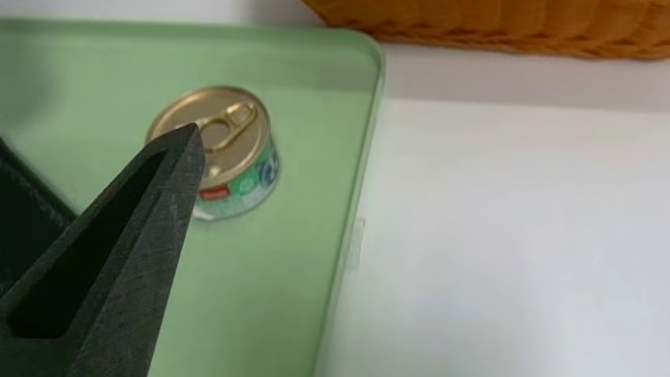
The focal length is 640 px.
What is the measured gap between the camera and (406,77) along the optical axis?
15.33 inches

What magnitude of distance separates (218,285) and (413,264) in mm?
98

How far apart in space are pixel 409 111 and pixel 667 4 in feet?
0.486

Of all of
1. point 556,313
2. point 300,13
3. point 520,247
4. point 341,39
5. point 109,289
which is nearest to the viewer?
point 109,289

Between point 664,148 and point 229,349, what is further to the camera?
point 664,148

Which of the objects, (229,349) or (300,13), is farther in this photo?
(300,13)

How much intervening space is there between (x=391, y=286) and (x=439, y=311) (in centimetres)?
2.7

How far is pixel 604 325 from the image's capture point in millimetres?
284

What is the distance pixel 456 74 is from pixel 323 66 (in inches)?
3.26

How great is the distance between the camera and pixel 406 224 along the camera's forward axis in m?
0.331

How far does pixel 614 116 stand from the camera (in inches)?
13.65

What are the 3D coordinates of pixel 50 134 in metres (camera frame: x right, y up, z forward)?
(-0.174, 0.034, 0.407)

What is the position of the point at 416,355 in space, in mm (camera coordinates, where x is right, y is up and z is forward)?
(38, -76, 292)

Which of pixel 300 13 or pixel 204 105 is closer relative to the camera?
pixel 204 105

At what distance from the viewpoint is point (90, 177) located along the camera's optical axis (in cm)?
38.2

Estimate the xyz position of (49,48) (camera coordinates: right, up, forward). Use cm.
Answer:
(-19.5, 9.6, 45.2)

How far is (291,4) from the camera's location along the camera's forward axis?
443 mm

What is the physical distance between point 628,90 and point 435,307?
0.575 feet

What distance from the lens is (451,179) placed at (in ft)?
1.122

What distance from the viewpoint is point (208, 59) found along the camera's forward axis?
1.382ft

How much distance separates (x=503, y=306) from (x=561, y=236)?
49 mm

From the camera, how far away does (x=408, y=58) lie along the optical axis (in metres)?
0.398

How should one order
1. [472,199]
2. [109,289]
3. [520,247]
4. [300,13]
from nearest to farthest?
1. [109,289]
2. [520,247]
3. [472,199]
4. [300,13]
